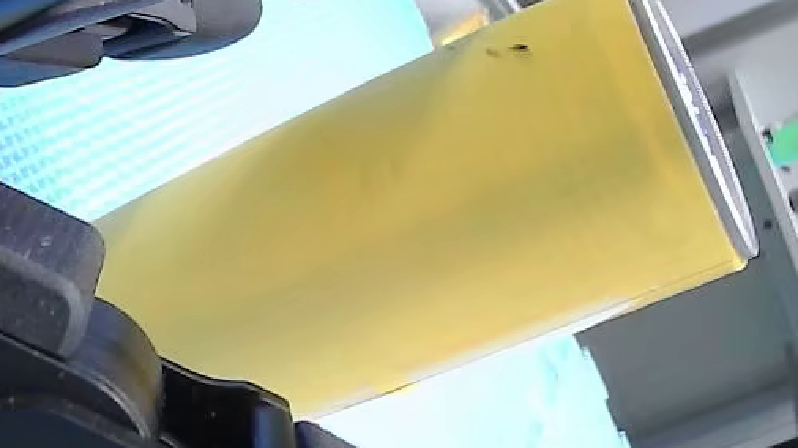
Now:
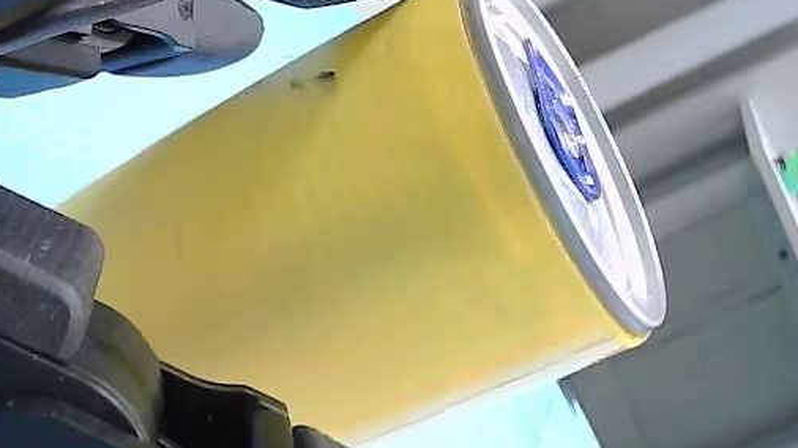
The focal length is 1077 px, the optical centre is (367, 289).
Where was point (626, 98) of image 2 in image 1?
hidden
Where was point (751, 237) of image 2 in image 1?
hidden
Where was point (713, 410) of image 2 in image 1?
[691, 374]
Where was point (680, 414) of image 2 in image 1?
[659, 375]
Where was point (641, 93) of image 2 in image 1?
hidden
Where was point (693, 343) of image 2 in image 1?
[673, 306]
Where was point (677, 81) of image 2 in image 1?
hidden
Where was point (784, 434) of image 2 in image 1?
[760, 400]
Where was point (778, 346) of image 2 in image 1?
[757, 313]
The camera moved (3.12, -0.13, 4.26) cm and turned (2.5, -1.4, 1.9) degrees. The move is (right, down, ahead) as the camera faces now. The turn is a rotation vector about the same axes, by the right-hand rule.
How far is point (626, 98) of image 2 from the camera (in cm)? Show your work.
Same point in image 1: hidden, so can't triangulate
Depth by eye ≈ 244.3 cm
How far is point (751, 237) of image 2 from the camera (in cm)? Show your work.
Same point in image 1: hidden, so can't triangulate
Depth by eye ≈ 213.3 cm
